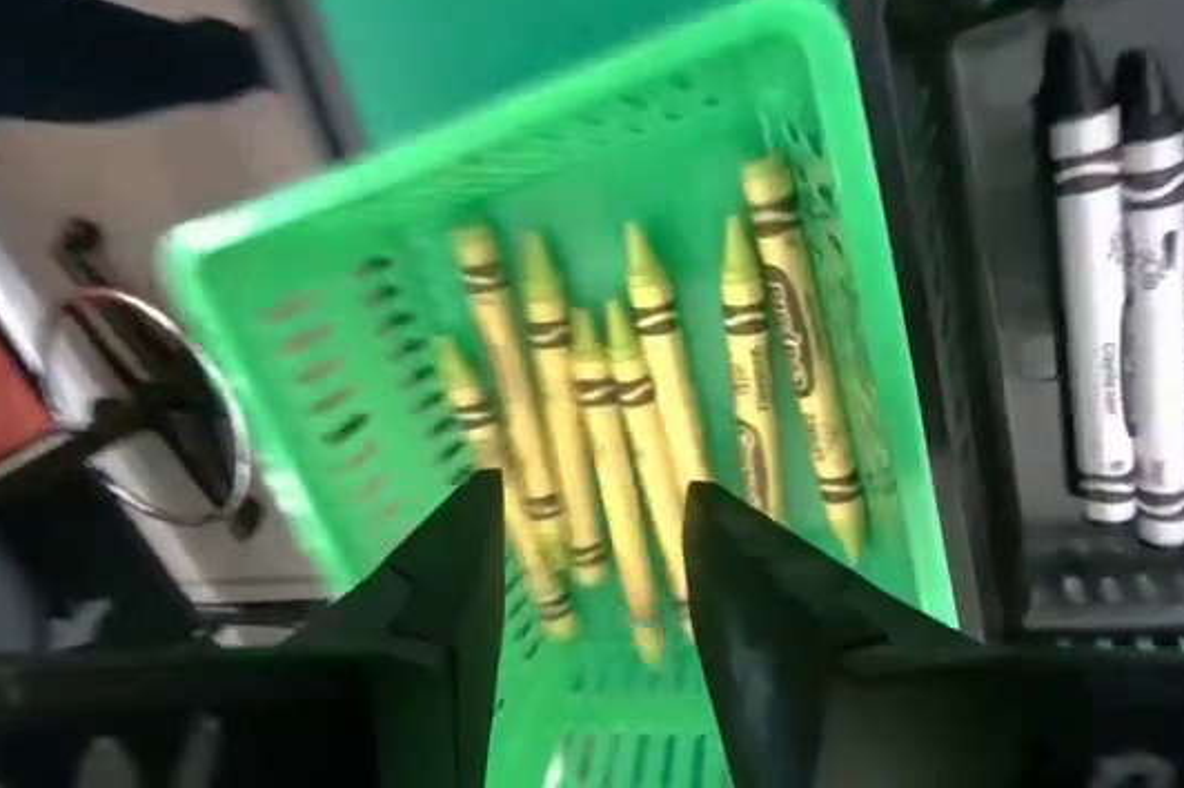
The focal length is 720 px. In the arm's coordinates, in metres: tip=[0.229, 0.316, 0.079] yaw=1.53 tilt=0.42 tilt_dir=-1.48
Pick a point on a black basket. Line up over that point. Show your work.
Black basket: pixel (969, 254)
Going straight down, the gripper lands at: (684, 385)
Offset right in the picture ≈ 0.049 m
Offset up in the picture ≈ 0.031 m
Picture right, in the arm's axes = (cos(yaw), sin(yaw)) = (cos(1.53), sin(1.53)) = (0.041, 0.999)
Picture up, in the arm's axes = (-sin(yaw), cos(yaw)) = (-0.999, 0.041)
Move = offset right · picture right + offset up · picture up = 0.049 · (0.041, 0.999) + 0.031 · (-0.999, 0.041) = (-0.029, 0.050) m
New position = tip + move = (0.229, 0.316) + (-0.029, 0.050) = (0.200, 0.366) m
Distance to move = √((-0.029)² + 0.050²) = 0.058 m
Already lined up (within 0.02 m)? 0.058 ≥ 0.02, so no
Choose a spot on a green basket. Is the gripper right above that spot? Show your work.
Green basket: pixel (348, 321)
Going straight down, the gripper lands at: (684, 385)
Offset right in the picture ≈ -0.067 m
Offset up in the picture ≈ 0.013 m
Picture right, in the arm's axes = (cos(yaw), sin(yaw)) = (cos(1.53), sin(1.53)) = (0.041, 0.999)
Picture up, in the arm's axes = (-sin(yaw), cos(yaw)) = (-0.999, 0.041)
Move = offset right · picture right + offset up · picture up = -0.067 · (0.041, 0.999) + 0.013 · (-0.999, 0.041) = (-0.016, -0.066) m
New position = tip + move = (0.229, 0.316) + (-0.016, -0.066) = (0.213, 0.250) m
Distance to move = √((-0.016)² + (-0.066)²) = 0.068 m
Lined up (within 0.02 m)? 0.068 ≥ 0.02, so no
